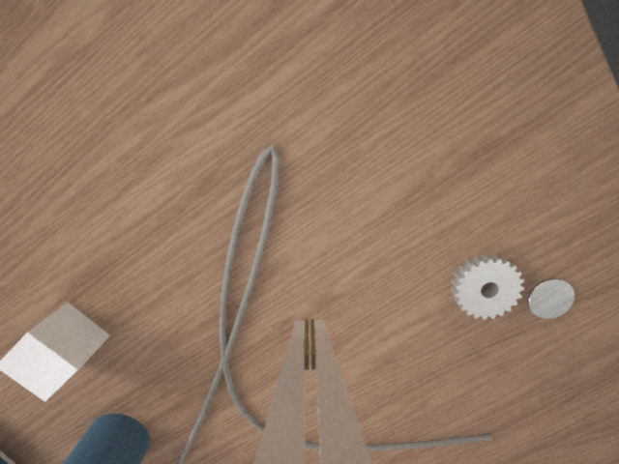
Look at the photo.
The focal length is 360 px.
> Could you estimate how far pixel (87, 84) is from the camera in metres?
0.166 m.
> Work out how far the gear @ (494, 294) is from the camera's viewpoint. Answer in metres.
0.187 m.
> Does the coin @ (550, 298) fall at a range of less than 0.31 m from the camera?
Yes.
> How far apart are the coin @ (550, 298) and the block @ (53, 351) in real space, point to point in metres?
0.256 m.
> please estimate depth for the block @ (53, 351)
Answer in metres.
0.177 m.
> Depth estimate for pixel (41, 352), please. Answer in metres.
0.177 m.
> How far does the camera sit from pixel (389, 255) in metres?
0.189 m.
